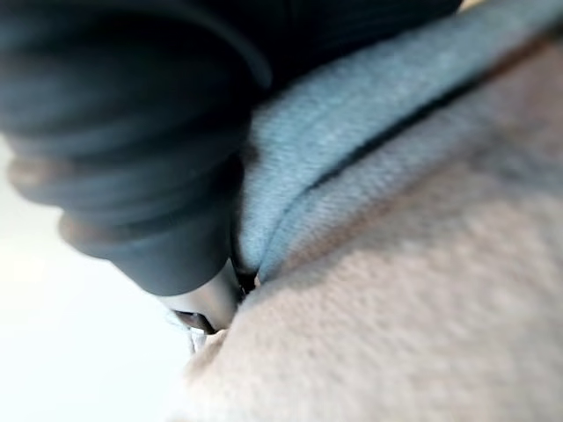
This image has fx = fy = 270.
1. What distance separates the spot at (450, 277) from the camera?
2.5 inches
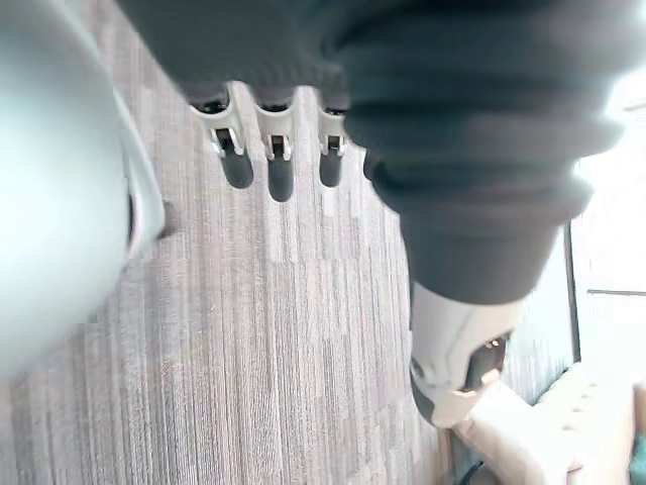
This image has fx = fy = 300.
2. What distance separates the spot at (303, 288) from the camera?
30.0 inches
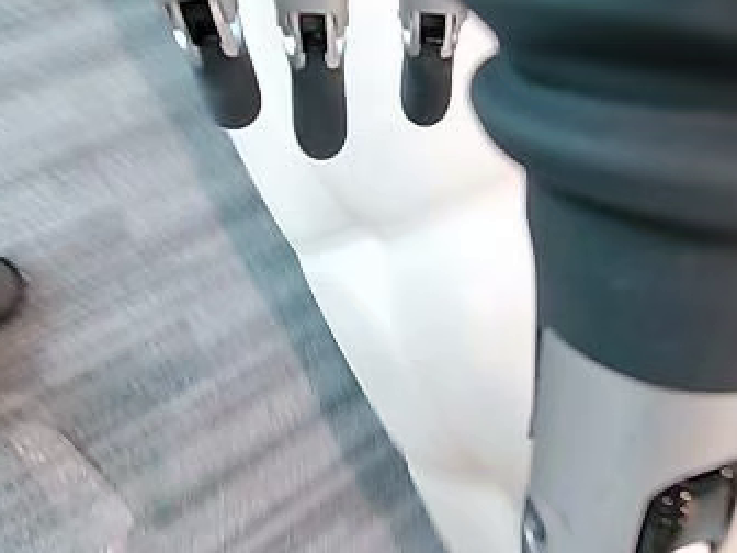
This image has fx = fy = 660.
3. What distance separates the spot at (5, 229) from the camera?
21.8 inches
